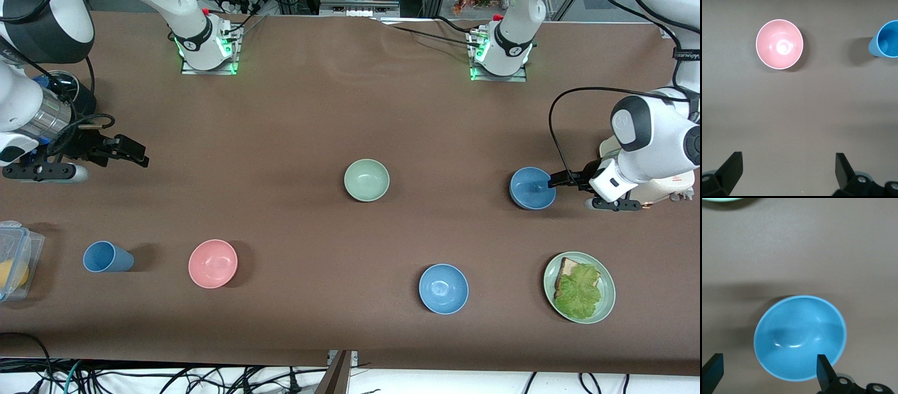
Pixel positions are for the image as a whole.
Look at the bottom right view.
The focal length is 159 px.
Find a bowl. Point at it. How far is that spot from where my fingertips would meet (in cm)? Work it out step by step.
Where the fingertips would meet: at (770, 357), depth ≈ 16.4 cm
Bowl: at (800, 337), depth ≈ 27.5 cm
Forward = object depth - fingertip depth = 27.5 - 16.4 = 11.1 cm
Right of the fingertips ≈ 4.5 cm
Down from the fingertips ≈ 0.6 cm
Distance = sqrt(forward^2 + right^2 + down^2) = sqrt(11.1^2 + 4.5^2 + 0.6^2) = 12.0 cm
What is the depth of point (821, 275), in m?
0.257
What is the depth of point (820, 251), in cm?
24.7
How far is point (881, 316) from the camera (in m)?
0.292
